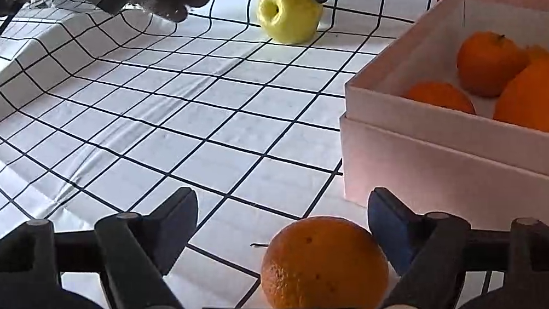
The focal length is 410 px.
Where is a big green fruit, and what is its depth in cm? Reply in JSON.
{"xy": [290, 12], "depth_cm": 36.7}
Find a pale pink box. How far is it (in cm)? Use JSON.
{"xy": [469, 183], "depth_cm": 15.2}
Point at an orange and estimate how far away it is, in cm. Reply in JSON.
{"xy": [323, 262], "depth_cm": 10.8}
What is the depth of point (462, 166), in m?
0.151
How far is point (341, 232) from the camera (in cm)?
11.4
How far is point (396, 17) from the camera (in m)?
0.400
